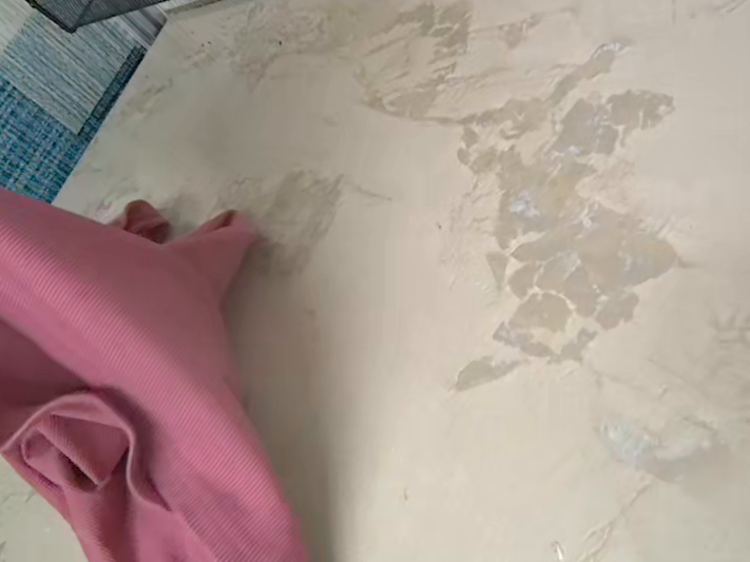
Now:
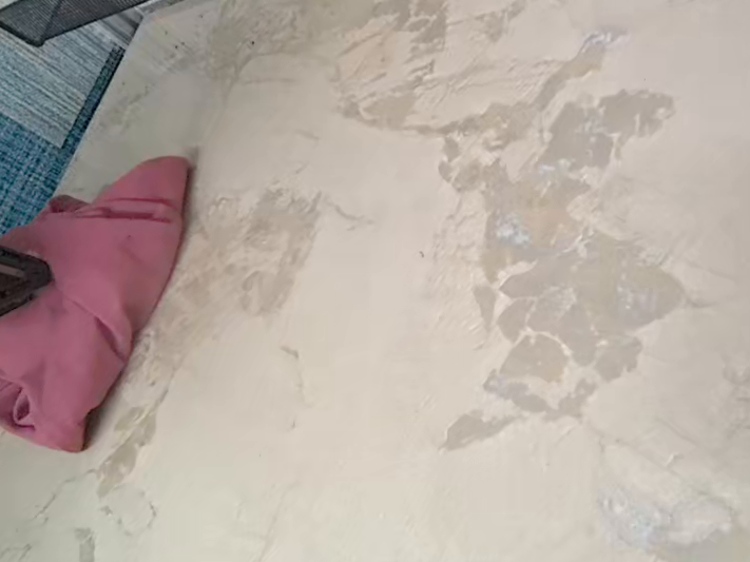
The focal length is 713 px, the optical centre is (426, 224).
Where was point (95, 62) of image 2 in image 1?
[116, 57]
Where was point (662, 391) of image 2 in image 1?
[655, 337]
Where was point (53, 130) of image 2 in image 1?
[71, 116]
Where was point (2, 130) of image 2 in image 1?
[24, 111]
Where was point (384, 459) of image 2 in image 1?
[397, 400]
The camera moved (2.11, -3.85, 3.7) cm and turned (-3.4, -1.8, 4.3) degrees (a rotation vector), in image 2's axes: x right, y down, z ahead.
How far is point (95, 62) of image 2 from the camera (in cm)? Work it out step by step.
Same point in image 1: (116, 57)
Lens distortion: small, but non-square pixels can throw off triangulation
Depth ≈ 83.6 cm
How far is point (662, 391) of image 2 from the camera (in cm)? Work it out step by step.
Same point in image 1: (655, 337)
Lens distortion: small, but non-square pixels can throw off triangulation
Depth ≈ 26.1 cm
